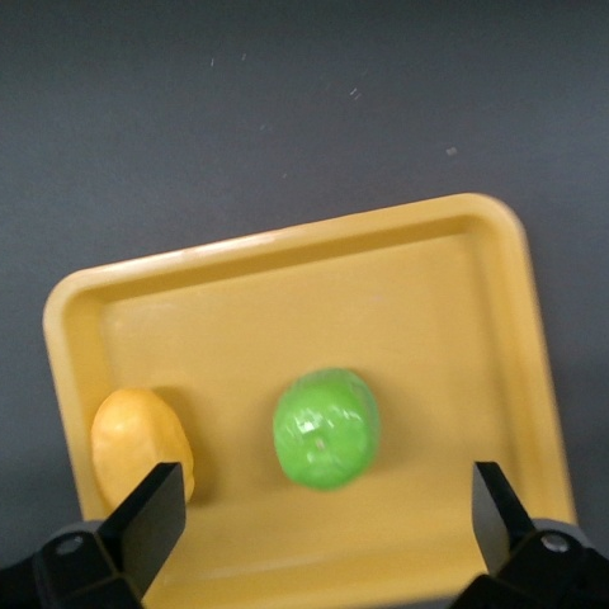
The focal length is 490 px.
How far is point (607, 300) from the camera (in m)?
0.341
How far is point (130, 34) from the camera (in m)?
0.344
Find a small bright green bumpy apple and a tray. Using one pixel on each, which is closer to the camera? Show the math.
Small bright green bumpy apple: pixel (326, 415), depth ≈ 27.4 cm
Tray: pixel (411, 297), depth ≈ 34.2 cm
Depths: 27.4 < 34.2
Closer: small bright green bumpy apple
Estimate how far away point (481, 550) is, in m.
0.137
